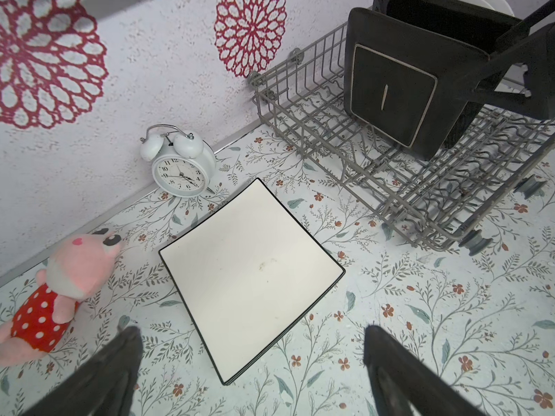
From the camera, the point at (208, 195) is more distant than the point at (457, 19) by 149mm.
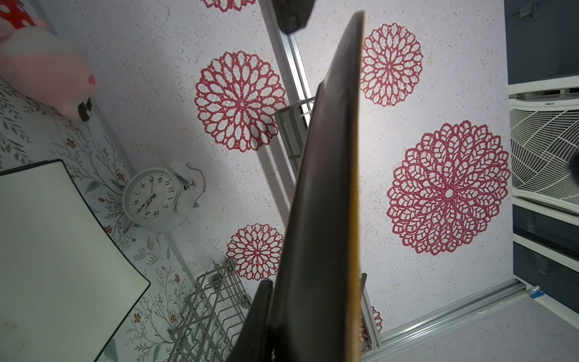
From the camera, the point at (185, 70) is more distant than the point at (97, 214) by 113mm.
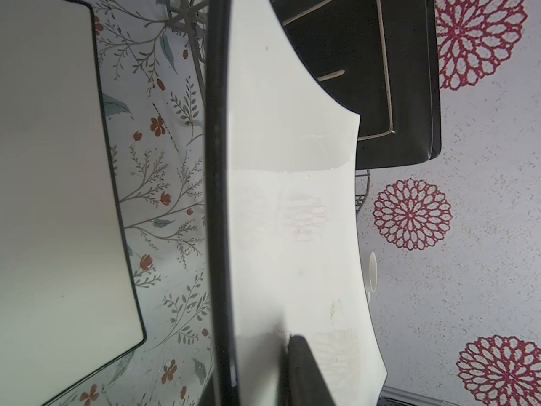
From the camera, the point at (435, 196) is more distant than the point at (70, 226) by 481mm.
